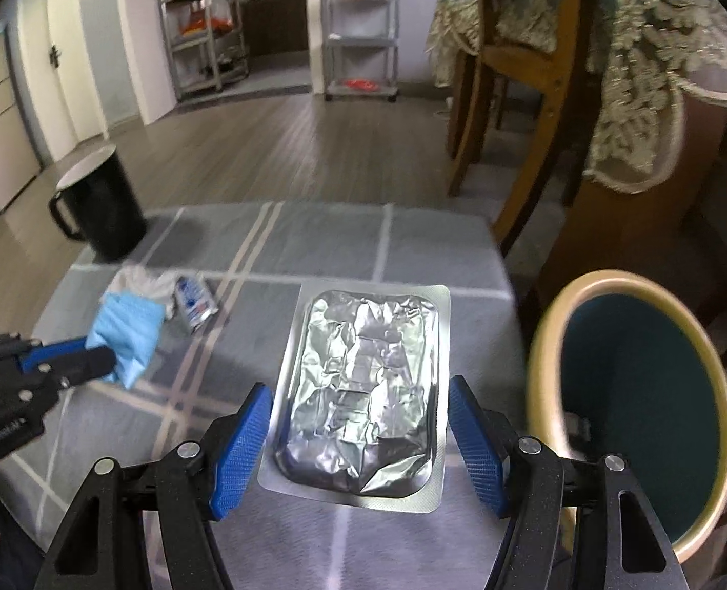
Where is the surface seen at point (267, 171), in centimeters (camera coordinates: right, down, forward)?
(-28.1, -36.6, 85.1)

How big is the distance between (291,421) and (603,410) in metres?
0.412

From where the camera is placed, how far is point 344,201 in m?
0.735

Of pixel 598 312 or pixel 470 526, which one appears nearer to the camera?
pixel 470 526

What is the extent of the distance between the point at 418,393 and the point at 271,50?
3629 mm

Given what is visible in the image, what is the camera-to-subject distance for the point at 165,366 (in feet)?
0.675

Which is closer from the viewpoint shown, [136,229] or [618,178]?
[618,178]

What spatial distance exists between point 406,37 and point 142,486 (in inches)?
67.21

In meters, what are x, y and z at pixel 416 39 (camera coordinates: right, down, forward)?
(0.257, -1.238, 1.136)

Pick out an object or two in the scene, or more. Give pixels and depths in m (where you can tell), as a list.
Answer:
- foil blister pack (365,393): 0.112 m
- round bin (631,407)

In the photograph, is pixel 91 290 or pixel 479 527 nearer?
pixel 479 527

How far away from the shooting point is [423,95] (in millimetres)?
1378

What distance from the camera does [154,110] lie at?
1466 mm

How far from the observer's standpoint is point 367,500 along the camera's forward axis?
0.096 meters

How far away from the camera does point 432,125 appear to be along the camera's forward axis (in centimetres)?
108.7

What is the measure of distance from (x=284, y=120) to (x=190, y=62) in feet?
5.209

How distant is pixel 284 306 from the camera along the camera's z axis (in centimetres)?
24.3

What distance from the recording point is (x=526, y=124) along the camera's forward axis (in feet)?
4.053
